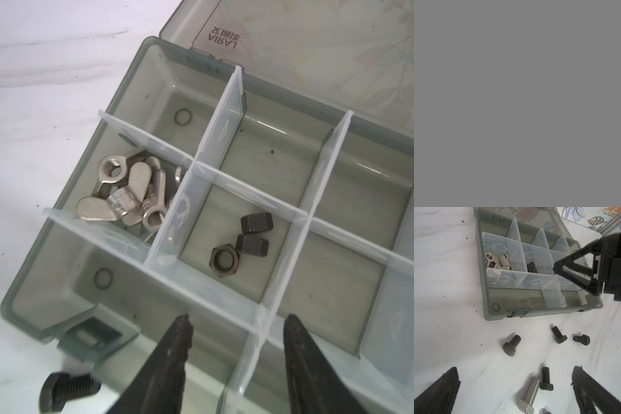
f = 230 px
Query: The smoky-grey organizer box near (x=29, y=286), relative to the gripper: left side or right side?
Result: It's left for the smoky-grey organizer box near (x=29, y=286).
Query: Along the gripper's pointing direction, would the smoky-grey organizer box near (x=29, y=286) lie beyond a 8 centimetres advance? (Y/N)
Result: N.
